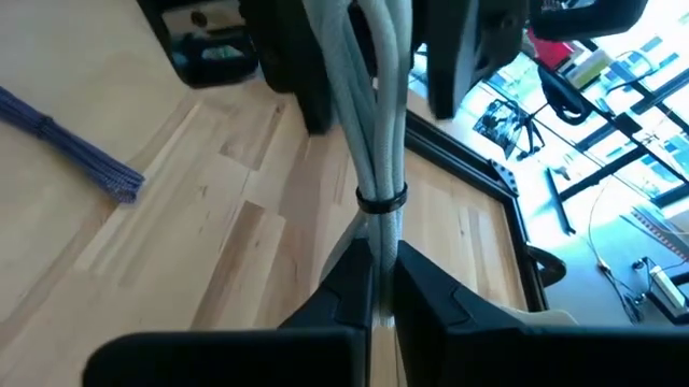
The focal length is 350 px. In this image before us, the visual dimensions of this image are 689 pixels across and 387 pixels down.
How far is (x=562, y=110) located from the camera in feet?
10.008

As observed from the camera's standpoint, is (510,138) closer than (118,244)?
No

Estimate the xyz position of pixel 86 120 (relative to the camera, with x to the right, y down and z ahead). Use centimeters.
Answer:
(-23.0, -6.4, 29.9)

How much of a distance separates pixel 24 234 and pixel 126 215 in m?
0.060

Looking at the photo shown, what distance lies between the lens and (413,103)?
63.1 cm

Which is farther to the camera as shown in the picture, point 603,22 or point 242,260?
point 242,260

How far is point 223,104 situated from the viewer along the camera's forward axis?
0.395m

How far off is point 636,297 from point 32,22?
3.540 meters

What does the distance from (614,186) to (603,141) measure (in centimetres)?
49.7

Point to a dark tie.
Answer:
(383,199)

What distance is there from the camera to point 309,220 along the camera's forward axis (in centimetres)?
36.8

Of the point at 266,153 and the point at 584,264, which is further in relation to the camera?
the point at 584,264

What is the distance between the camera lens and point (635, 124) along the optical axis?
2.200 metres

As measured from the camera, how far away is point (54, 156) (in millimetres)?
270

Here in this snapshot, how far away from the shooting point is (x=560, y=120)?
3221 mm

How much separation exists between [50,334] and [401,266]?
9.61 inches

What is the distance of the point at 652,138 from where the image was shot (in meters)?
2.365

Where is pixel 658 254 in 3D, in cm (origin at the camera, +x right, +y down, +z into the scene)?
(294.3, 57.1, 329.8)
